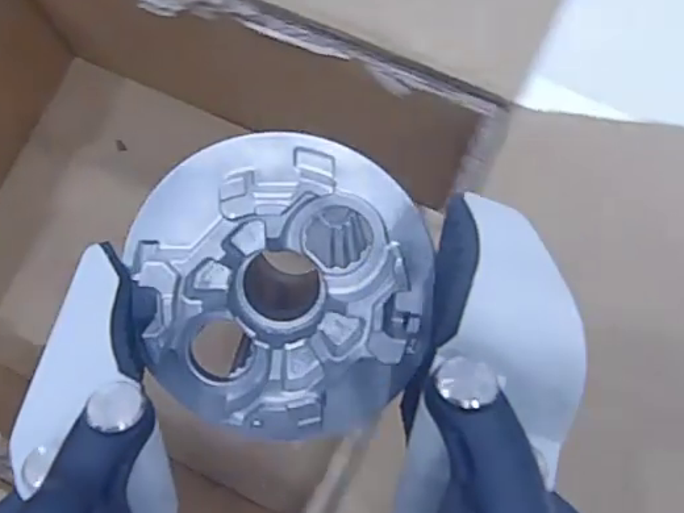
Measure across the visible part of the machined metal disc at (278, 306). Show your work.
Physical span ≈ 5.6 cm
Opposite edges: (278, 132), (278, 441)
Apparent span = 441 - 132 = 309 px
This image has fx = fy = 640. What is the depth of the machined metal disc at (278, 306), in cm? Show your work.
Depth = focal length × physical span / apparent span = 640 × 5.6 / 309 = 11.6 cm
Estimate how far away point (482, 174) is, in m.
0.251
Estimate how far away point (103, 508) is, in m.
0.076
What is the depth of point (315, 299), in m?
0.116
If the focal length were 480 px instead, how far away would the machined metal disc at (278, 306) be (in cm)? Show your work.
Depth = focal length × physical span / apparent span = 480 × 5.6 / 309 = 8.7 cm
